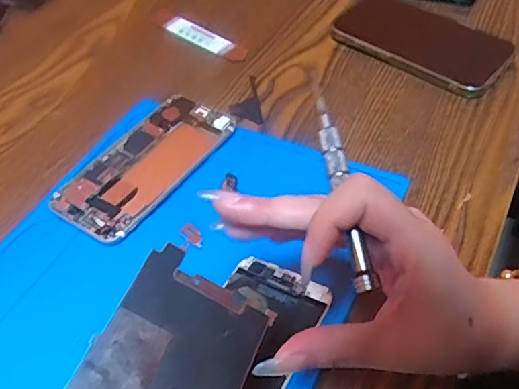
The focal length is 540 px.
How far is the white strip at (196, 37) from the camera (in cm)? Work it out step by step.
Edge pixels: (156, 17), (245, 59)
Actual size ≈ 9.0 cm
Size in pixels = √((245 - 156)² + (59 - 17)²) = 98 px
Depth = focal length · actual size / size in pixels = 540 · 9.0 / 98 = 49.6 cm
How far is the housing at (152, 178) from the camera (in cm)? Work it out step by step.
Edge pixels: (78, 227), (203, 105)
Actual size ≈ 12.8 cm
Size in pixels = √((203 - 78)² + (227 - 105)²) = 175 px
Depth = focal length · actual size / size in pixels = 540 · 12.8 / 175 = 39.5 cm
